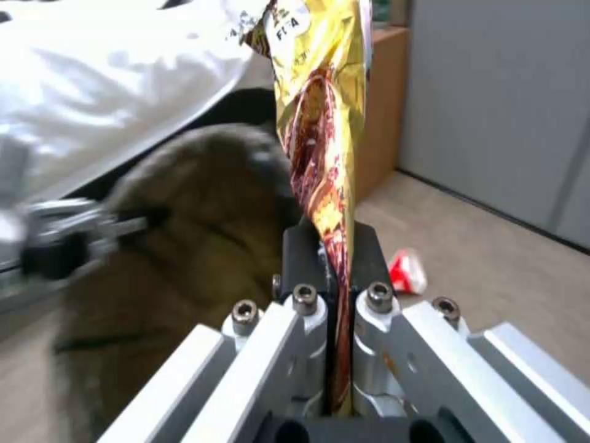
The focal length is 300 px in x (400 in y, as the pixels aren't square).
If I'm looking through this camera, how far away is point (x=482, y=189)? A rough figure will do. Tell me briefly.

From the lens, point (x=482, y=189) is about 105 cm away.

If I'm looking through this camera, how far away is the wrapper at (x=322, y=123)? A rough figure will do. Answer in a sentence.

From the lens, the wrapper at (x=322, y=123) is about 11 cm away.

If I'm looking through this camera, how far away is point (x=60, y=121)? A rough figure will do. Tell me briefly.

From the lens, point (x=60, y=121) is about 70 cm away.

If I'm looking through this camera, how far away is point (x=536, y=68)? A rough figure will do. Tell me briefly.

From the lens, point (x=536, y=68) is about 83 cm away.

